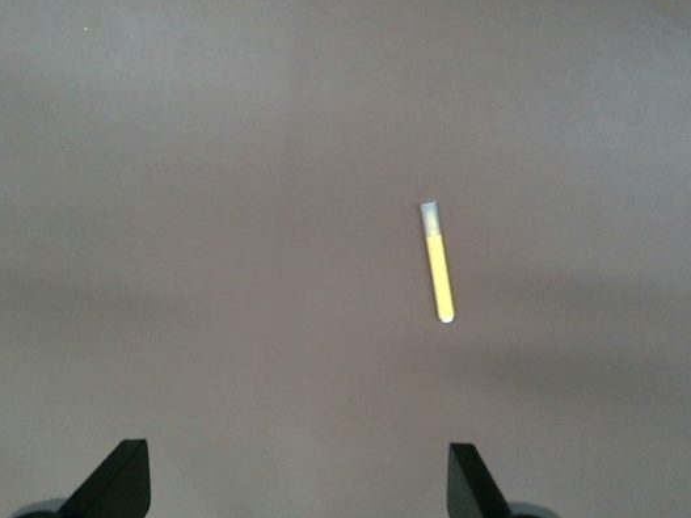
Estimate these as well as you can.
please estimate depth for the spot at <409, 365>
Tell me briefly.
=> Around 0.579 m.
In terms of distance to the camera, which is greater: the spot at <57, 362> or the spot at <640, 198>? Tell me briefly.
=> Probably the spot at <57, 362>.
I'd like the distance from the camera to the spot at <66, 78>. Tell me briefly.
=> Close to 0.530 m.
